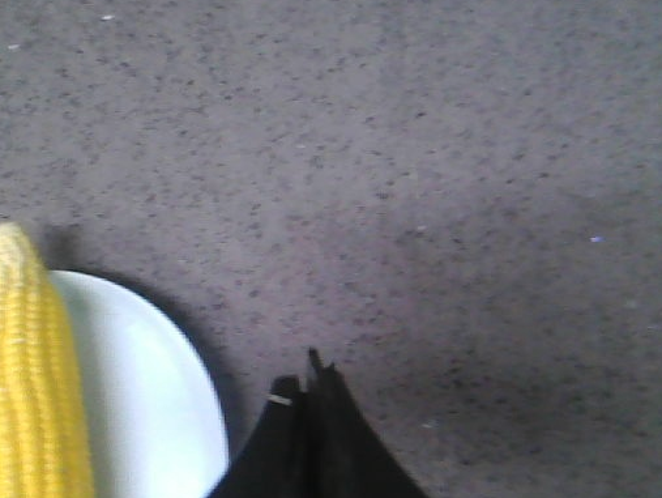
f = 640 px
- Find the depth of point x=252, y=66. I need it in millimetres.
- 331mm
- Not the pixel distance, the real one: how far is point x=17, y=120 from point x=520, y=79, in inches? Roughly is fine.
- 10in
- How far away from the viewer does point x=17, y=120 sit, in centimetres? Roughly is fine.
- 33cm
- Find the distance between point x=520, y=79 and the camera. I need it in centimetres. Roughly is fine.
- 32cm
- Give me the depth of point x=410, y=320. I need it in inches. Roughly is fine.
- 11in
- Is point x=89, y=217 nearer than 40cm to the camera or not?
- yes
